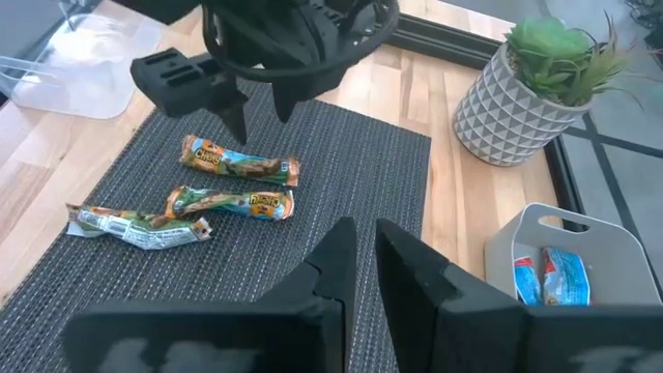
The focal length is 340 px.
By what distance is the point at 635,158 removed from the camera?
1.979 metres

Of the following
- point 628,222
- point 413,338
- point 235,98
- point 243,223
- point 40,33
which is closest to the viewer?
point 413,338

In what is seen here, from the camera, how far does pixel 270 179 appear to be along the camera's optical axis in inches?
15.30

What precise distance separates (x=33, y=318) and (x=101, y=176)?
14.5 centimetres

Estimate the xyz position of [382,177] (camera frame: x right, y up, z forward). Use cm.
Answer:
(6.9, 1.0, 43.6)

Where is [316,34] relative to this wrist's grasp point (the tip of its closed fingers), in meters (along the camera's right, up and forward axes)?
(-0.019, 0.117, 0.110)

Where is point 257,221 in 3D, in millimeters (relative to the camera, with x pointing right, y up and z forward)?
(-79, -40, 372)

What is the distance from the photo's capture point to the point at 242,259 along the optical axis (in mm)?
347

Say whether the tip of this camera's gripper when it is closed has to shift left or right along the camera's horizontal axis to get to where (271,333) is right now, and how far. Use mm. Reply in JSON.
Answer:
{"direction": "left", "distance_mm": 16}

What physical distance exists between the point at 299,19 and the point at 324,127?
0.239 metres

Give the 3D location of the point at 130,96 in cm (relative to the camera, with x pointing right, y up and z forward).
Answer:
(-24.7, 11.0, 41.3)

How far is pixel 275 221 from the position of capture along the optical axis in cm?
37.5

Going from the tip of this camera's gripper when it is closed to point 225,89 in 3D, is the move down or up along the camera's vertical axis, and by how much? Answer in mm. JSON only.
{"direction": "up", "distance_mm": 85}

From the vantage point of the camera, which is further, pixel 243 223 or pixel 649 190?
pixel 649 190

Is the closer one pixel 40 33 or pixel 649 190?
pixel 40 33

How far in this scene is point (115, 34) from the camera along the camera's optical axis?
0.470 metres

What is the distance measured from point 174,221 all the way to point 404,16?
0.526 m

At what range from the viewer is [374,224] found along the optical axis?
39.9cm

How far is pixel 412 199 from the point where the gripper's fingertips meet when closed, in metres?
0.333

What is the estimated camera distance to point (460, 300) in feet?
0.197

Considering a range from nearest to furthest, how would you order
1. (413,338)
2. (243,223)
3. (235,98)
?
(413,338)
(235,98)
(243,223)

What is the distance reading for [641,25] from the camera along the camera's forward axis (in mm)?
2907

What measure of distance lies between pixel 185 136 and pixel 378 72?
31.2 cm

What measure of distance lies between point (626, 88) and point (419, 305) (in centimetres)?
315.6

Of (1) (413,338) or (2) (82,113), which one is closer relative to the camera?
(1) (413,338)

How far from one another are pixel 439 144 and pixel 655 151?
7.935 feet

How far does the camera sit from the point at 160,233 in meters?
0.324
